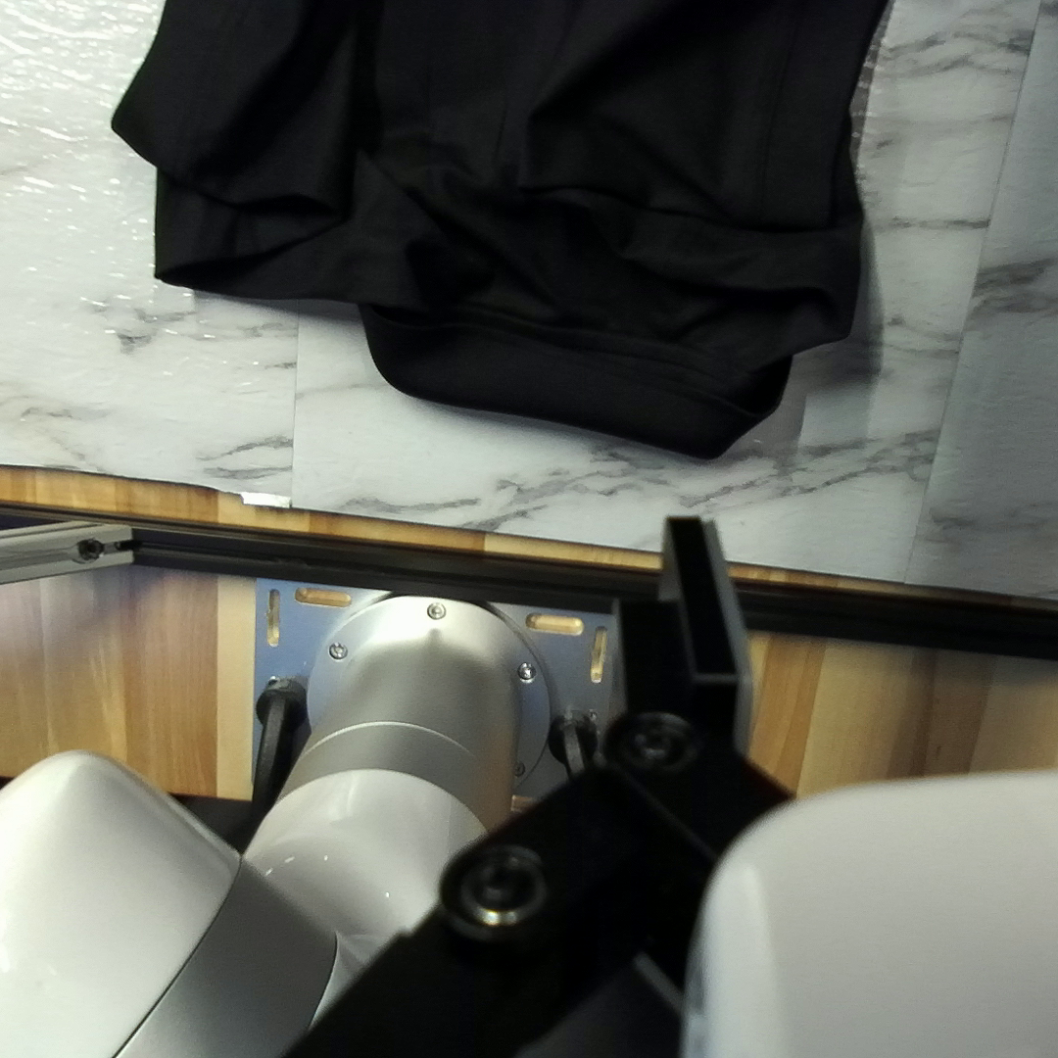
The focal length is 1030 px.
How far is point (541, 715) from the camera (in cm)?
53.5
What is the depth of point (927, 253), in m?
0.47
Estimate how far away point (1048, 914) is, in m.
0.07
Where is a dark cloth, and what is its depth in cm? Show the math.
Position in the image: (540, 174)
Edges: (156, 228), (859, 228)
Size in pixels = 859 − 156 = 703 px
Actual size ≈ 30.3 cm
Depth = focal length × actual size / size in pixels = 1030 × 30.3 / 703 = 44.4 cm
